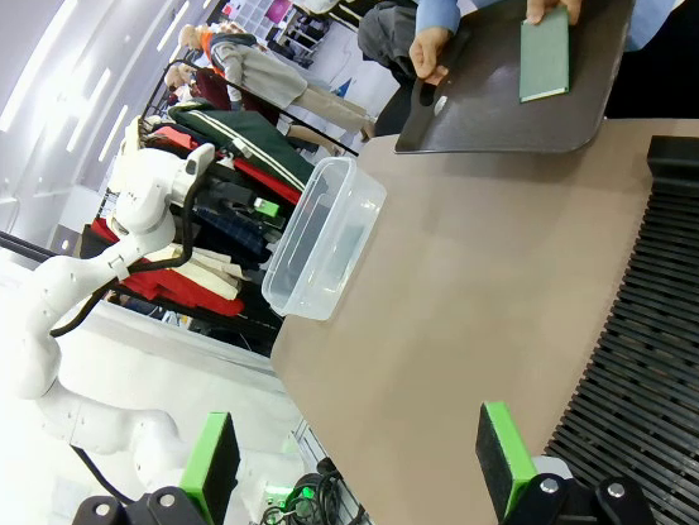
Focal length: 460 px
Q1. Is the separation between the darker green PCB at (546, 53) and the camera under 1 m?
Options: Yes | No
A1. Yes

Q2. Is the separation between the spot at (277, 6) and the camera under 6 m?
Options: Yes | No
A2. Yes

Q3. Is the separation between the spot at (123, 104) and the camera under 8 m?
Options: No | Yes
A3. Yes

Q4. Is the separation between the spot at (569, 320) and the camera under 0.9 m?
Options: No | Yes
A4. Yes

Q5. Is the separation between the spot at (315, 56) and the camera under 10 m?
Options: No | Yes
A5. Yes

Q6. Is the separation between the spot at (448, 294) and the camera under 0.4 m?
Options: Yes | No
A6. No

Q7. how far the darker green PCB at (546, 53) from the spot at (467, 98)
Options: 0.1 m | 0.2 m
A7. 0.2 m

